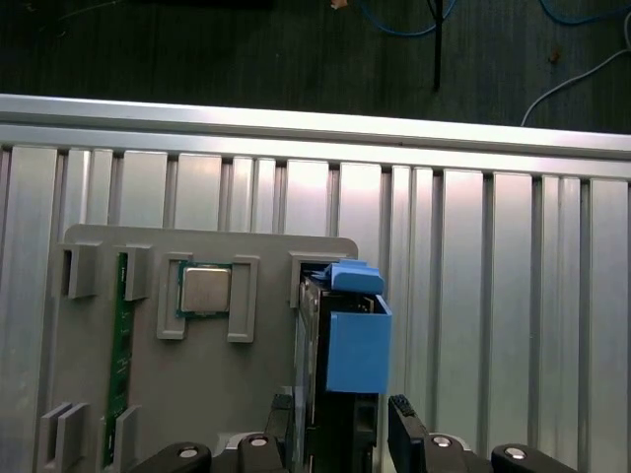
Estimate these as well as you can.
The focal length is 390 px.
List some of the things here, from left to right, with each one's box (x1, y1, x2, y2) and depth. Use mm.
1. green RAM module: [104, 253, 134, 467], 249 mm
2. blue cable: [539, 0, 631, 27], 1175 mm

